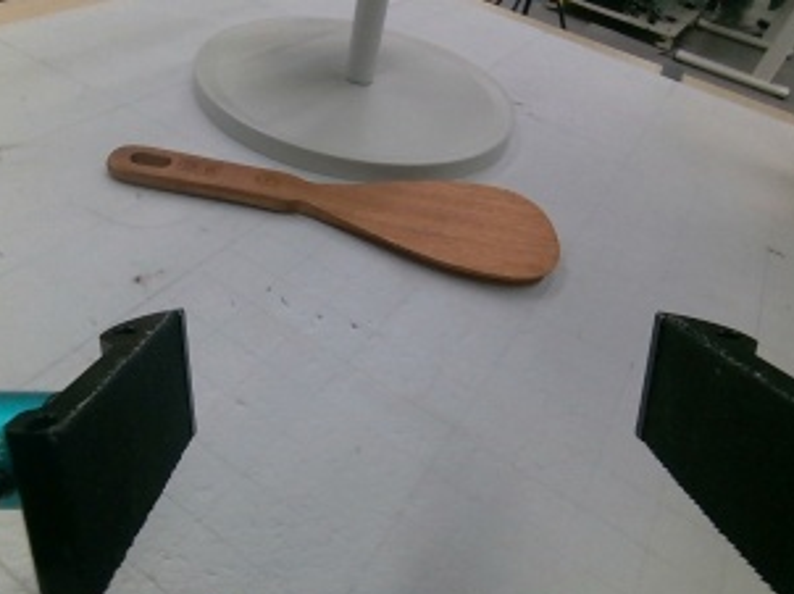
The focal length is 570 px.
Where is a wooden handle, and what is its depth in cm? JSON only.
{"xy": [148, 166], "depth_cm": 27.2}
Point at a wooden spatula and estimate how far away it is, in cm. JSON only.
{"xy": [466, 227], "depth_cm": 28.2}
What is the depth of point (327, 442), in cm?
19.3
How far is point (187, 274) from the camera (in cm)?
23.8
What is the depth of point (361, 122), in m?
0.33
